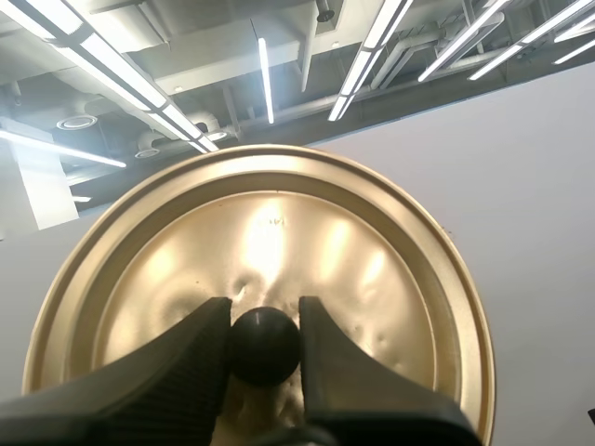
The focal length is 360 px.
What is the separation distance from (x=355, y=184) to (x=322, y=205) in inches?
0.64

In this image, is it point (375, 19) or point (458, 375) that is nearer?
point (458, 375)

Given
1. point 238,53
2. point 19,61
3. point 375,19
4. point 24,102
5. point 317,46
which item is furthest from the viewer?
point 317,46

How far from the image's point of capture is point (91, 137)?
156.04 inches

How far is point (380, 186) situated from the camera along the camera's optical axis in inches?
5.83

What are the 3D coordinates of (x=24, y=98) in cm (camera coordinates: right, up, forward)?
(-215.5, 93.7, 279.1)

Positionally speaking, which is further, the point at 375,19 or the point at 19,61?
the point at 375,19

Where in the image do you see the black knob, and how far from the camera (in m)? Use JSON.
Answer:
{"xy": [265, 348], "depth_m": 0.115}

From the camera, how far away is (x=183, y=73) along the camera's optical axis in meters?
3.716

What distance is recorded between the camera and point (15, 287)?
44.3 cm

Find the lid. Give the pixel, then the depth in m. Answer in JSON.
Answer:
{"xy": [373, 279], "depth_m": 0.143}

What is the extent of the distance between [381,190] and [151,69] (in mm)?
3892

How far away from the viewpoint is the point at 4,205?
10.947 feet

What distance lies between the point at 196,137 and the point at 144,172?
0.904 metres

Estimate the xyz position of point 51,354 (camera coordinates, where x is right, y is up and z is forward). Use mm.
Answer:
(-87, -48, 125)

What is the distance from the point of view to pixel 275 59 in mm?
4053

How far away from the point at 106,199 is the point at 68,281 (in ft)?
15.842

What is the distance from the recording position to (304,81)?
4369 millimetres

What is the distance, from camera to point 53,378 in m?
0.124
